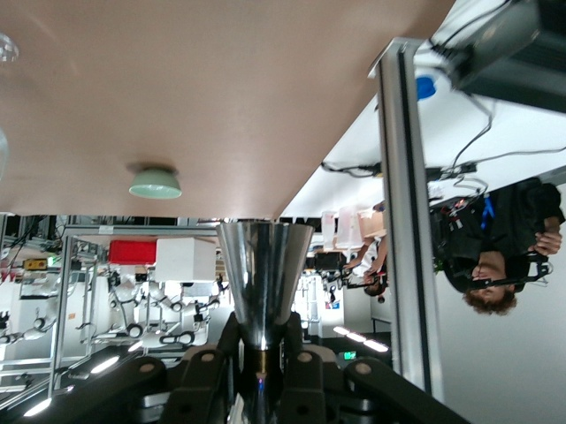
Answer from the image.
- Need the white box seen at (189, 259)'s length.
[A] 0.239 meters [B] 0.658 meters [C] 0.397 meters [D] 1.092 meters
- [C] 0.397 meters
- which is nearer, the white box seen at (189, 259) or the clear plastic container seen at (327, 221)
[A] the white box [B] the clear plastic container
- [B] the clear plastic container
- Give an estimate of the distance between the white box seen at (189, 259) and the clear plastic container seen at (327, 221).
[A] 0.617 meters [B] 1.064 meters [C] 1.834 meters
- [B] 1.064 meters
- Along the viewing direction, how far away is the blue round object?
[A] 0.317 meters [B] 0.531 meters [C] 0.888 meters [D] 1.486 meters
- [B] 0.531 meters
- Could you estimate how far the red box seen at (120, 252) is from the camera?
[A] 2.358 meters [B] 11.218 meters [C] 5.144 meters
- [A] 2.358 meters
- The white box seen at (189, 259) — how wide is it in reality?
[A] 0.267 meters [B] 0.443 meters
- [A] 0.267 meters
